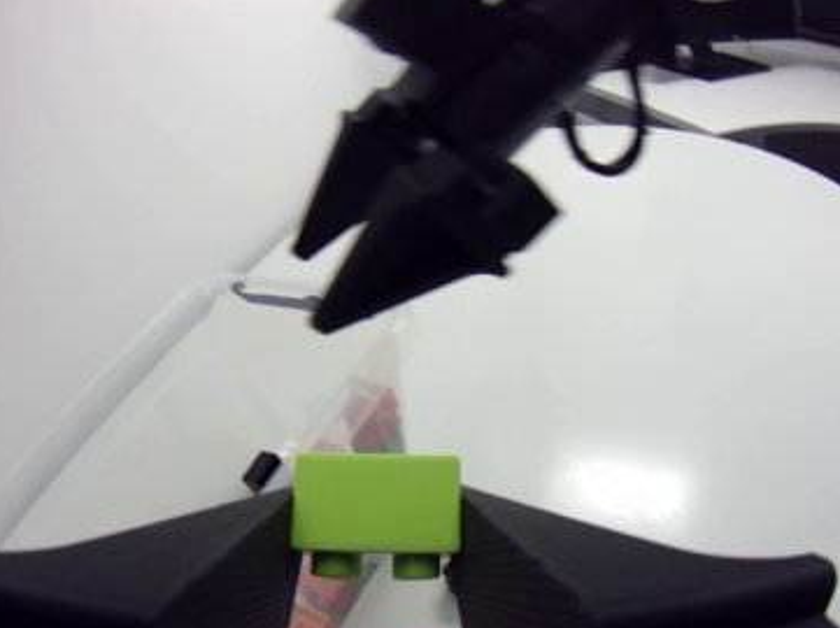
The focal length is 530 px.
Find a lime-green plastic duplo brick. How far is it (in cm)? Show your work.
Location: (373, 498)
Opposite edges: (375, 454), (375, 552)
Size in pixels = 552 - 454 = 98 px
True size ≈ 1.8 cm
Distance = focal length · true size / size in pixels = 530 · 1.8 / 98 = 9.7 cm
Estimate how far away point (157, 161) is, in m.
0.599
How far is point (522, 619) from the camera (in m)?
0.059
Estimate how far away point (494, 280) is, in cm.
58.4
